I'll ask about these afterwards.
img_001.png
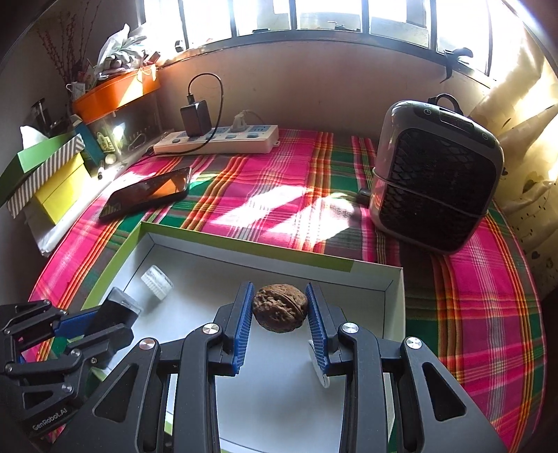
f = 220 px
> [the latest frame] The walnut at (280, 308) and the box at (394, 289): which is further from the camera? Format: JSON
{"answer": "box"}
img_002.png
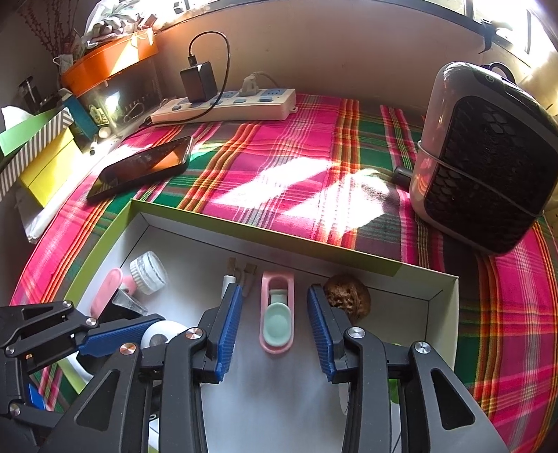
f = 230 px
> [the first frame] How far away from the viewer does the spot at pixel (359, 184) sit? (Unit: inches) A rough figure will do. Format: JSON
{"answer_in": 10}
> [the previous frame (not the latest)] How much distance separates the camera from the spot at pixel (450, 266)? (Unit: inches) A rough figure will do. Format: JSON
{"answer_in": 7}
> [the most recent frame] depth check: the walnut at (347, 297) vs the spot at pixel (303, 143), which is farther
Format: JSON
{"answer": "spot at pixel (303, 143)"}
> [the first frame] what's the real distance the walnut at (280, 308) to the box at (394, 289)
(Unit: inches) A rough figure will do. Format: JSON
{"answer_in": 4}
